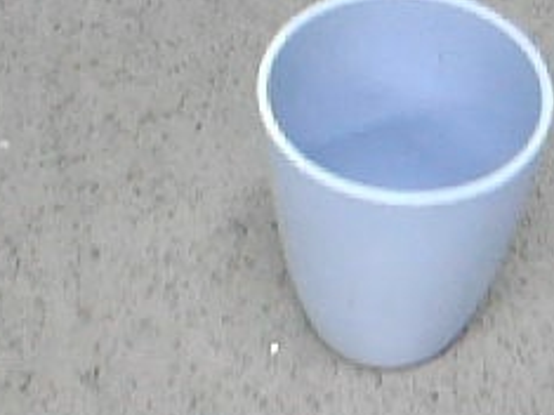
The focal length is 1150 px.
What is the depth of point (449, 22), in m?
0.325
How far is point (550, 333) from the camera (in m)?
0.389
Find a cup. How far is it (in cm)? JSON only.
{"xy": [406, 102], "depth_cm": 35.1}
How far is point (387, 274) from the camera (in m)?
0.315
